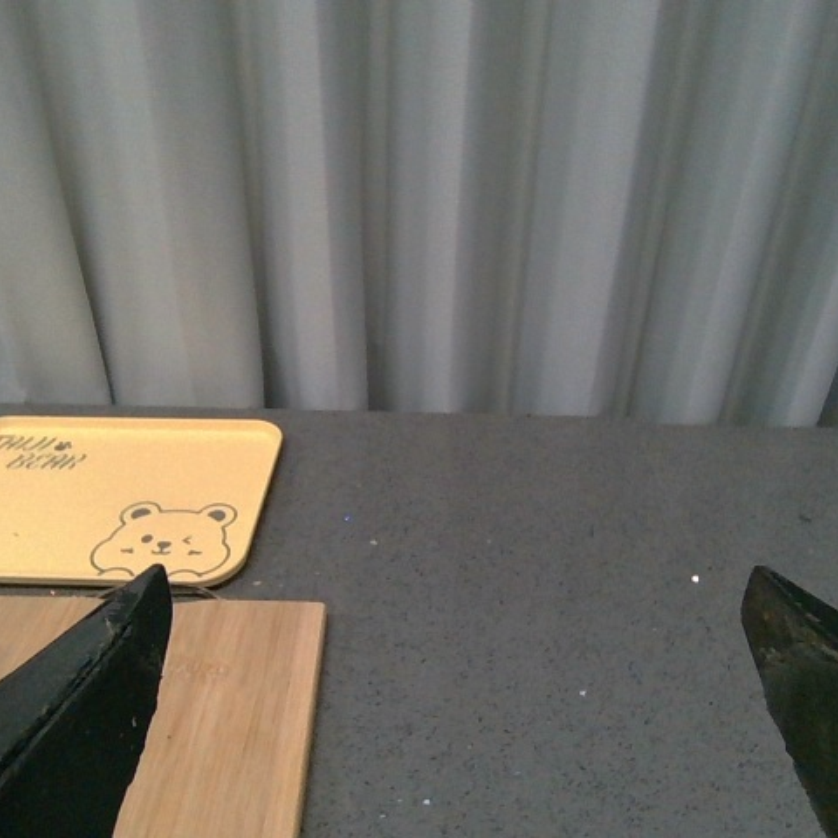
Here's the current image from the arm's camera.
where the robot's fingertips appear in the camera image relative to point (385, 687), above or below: above
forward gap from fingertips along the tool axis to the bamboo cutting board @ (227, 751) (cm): 15.5
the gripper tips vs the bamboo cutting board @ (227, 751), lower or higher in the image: higher
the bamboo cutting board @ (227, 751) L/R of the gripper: left
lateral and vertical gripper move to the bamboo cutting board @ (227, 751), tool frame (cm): left by 9.2, down by 26.3
